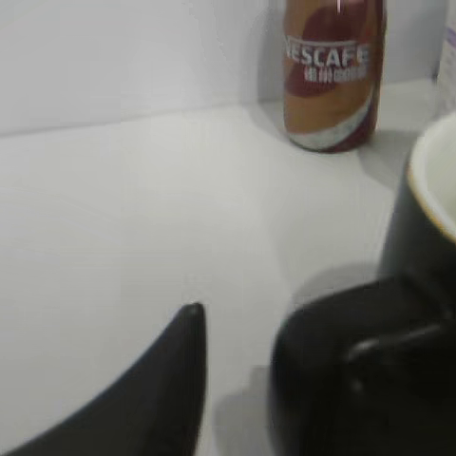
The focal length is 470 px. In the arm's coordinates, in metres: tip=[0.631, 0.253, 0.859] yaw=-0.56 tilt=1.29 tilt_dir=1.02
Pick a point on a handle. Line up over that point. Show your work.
Handle: pixel (340, 375)
Where the gripper would land: (256, 431)
Gap right in the picture ≈ 0.016 m
Gap up in the picture ≈ -0.025 m (measured in the arm's xy plane; from this camera angle, the point appears above the landing spot)
Picture right, in the arm's axes = (cos(yaw), sin(yaw)) = (cos(-0.56), sin(-0.56)) = (0.847, -0.531)
Picture up, in the arm's axes = (-sin(yaw), cos(yaw)) = (0.531, 0.847)
Move = gap right · picture right + gap up · picture up = 0.016 · (0.847, -0.531) + (-0.025) · (0.531, 0.847) = (0.000, -0.030) m
New position = tip + move = (0.631, 0.253) + (0.000, -0.030) = (0.631, 0.223) m
Distance to move = √(0.000² + (-0.030)²) = 0.030 m
Lined up to begin with (within 0.02 m)? 0.030 ≥ 0.02, so no
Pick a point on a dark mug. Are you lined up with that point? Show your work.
Dark mug: pixel (420, 361)
Where the gripper would land: (256, 431)
Gap right in the picture ≈ 0.030 m
Gap up in the picture ≈ -0.022 m (measured in the arm's xy plane; from this camera angle, the point appears above the landing spot)
Picture right, in the arm's axes = (cos(yaw), sin(yaw)) = (cos(-0.56), sin(-0.56)) = (0.847, -0.531)
Picture up, in the arm's axes = (-sin(yaw), cos(yaw)) = (0.531, 0.847)
Move = gap right · picture right + gap up · picture up = 0.030 · (0.847, -0.531) + (-0.022) · (0.531, 0.847) = (0.014, -0.035) m
New position = tip + move = (0.631, 0.253) + (0.014, -0.035) = (0.645, 0.218) m
Distance to move = √(0.014² + (-0.035)²) = 0.038 m
Lined up (within 0.02 m)? 0.038 ≥ 0.02, so no
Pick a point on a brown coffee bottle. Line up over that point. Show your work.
Brown coffee bottle: pixel (333, 37)
Where the gripper would land: (256, 431)
Gap right in the picture ≈ 0.043 m
Gap up in the picture ≈ 0.172 m
Picture right, in the arm's axes = (cos(yaw), sin(yaw)) = (cos(-0.56), sin(-0.56)) = (0.847, -0.531)
Picture up, in the arm's axes = (-sin(yaw), cos(yaw)) = (0.531, 0.847)
Move = gap right · picture right + gap up · picture up = 0.043 · (0.847, -0.531) + 0.172 · (0.531, 0.847) = (0.128, 0.123) m
New position = tip + move = (0.631, 0.253) + (0.128, 0.123) = (0.759, 0.376) m
Distance to move = √(0.128² + 0.123²) = 0.178 m
Lined up to begin with (within 0.02 m)? 0.178 ≥ 0.02, so no
